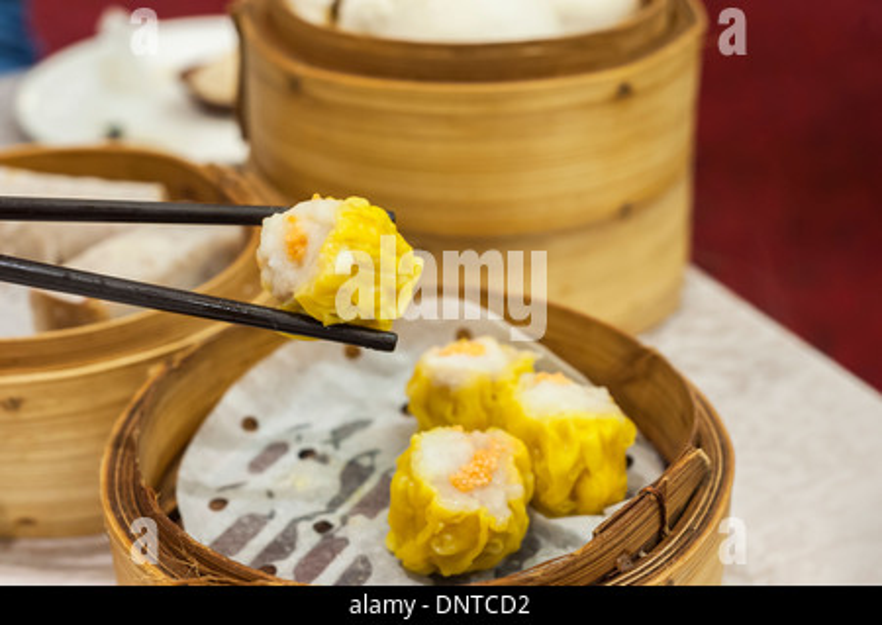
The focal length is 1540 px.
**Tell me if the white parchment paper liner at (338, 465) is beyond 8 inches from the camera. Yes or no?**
Yes.

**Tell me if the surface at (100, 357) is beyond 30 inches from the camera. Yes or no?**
No.

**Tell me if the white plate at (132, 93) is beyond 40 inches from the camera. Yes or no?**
No.

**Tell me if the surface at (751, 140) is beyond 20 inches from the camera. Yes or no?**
Yes.

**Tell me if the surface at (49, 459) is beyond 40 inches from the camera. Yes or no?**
No.

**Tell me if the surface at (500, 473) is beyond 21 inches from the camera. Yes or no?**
No.

